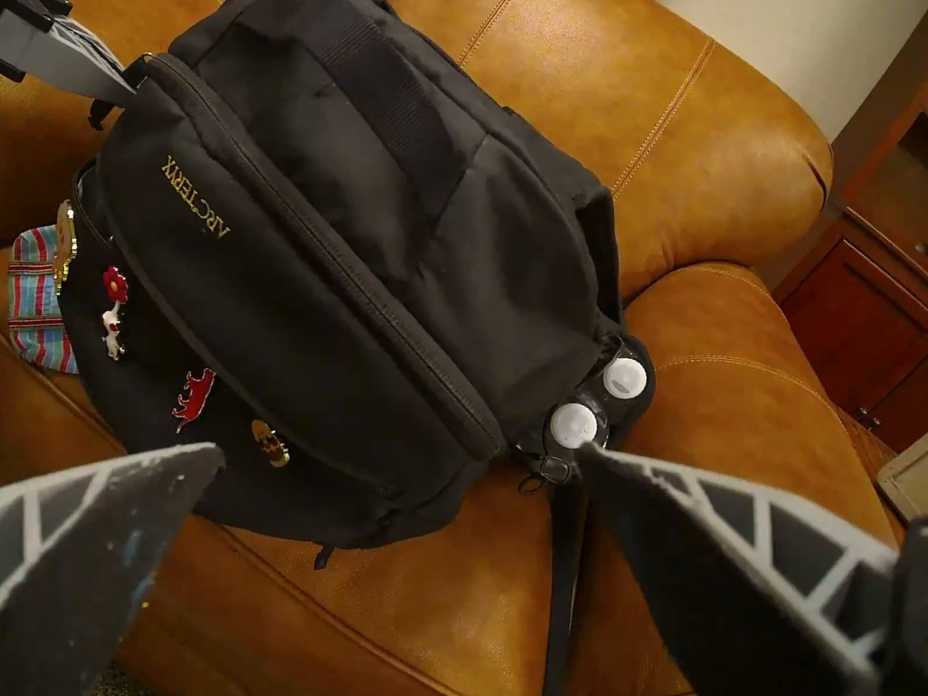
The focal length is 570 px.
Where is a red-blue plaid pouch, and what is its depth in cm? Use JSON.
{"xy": [38, 335], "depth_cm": 37.4}
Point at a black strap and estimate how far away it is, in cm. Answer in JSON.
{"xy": [563, 498], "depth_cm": 51.7}
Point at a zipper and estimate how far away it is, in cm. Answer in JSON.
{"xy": [80, 218], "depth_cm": 28.1}
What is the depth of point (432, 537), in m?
0.416
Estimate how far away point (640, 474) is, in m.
0.090
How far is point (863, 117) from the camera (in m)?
1.420
